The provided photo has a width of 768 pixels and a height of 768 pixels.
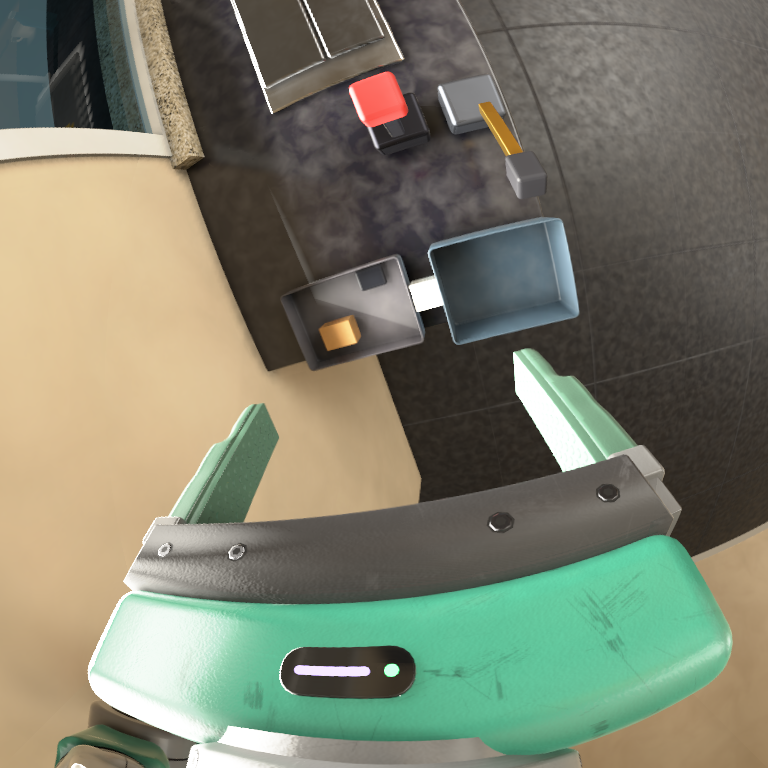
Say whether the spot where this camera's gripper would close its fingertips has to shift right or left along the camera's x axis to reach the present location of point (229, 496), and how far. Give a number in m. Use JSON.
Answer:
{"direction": "left", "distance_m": 0.055}

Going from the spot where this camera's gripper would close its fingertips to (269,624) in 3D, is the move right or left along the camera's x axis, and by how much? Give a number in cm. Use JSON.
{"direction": "left", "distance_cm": 2.0}

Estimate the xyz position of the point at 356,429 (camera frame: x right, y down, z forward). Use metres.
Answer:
(-0.103, 0.170, 1.317)

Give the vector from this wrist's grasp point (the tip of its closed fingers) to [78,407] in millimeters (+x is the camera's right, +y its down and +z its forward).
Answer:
(-423, 27, 210)

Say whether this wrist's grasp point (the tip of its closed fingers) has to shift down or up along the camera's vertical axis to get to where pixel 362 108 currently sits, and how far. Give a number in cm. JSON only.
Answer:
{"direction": "up", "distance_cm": 29.4}

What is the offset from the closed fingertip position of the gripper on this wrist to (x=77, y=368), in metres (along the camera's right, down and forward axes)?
(-0.433, -0.028, 0.217)

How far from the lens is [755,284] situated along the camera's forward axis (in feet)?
3.834

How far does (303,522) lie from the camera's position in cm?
6.6

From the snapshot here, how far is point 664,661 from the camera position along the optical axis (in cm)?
2.4

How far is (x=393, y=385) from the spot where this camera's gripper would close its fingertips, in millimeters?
1685

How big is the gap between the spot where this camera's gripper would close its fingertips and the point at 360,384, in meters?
1.318

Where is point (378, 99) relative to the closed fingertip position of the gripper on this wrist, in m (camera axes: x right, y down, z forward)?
(-0.008, -0.301, 0.134)

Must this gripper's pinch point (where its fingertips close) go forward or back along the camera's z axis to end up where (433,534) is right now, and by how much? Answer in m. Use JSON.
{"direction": "back", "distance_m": 0.096}

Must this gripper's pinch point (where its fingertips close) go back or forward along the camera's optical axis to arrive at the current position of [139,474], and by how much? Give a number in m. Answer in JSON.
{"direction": "forward", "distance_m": 0.288}

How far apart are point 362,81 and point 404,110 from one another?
0.056m

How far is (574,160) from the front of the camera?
46.66 inches

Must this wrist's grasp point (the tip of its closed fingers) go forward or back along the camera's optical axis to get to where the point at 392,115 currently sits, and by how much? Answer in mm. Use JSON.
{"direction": "forward", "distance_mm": 151}

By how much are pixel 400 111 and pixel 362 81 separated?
5.4 cm

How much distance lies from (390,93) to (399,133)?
16.3 cm

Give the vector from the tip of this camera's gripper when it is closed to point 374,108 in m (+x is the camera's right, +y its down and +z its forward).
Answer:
(-0.012, -0.292, 0.139)
